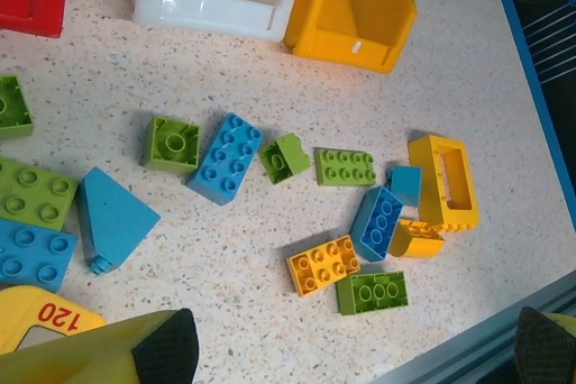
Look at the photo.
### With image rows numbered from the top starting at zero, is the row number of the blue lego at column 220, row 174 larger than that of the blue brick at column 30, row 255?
no

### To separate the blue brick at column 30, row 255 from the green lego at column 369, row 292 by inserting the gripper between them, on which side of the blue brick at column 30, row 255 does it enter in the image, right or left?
right

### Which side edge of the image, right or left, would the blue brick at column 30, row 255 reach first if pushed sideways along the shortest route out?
left

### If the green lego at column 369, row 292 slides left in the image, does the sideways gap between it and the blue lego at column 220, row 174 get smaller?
yes

